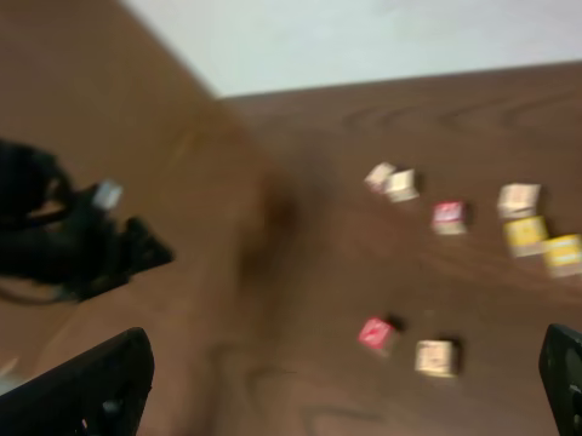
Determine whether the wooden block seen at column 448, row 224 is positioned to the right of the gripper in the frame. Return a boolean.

True

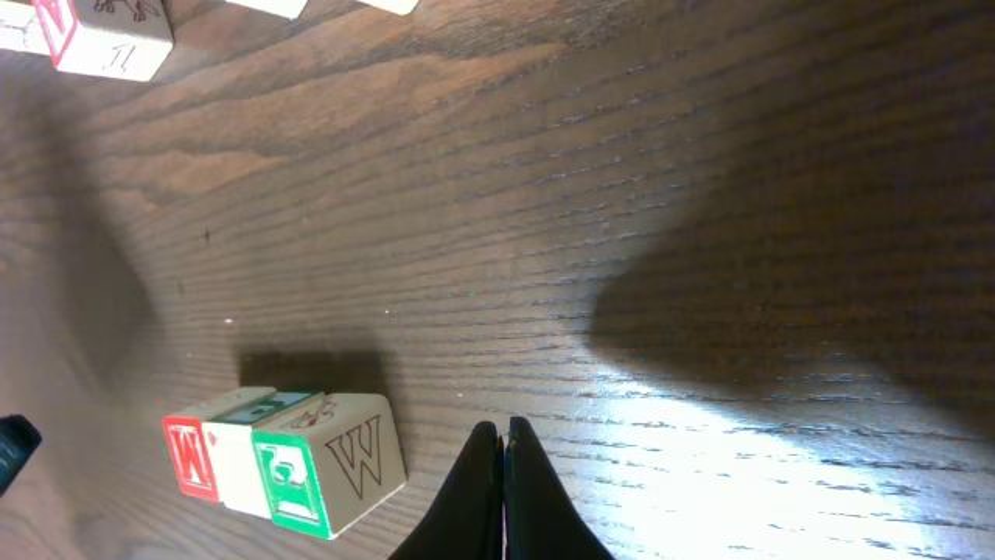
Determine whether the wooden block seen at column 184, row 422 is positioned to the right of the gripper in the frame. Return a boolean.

False

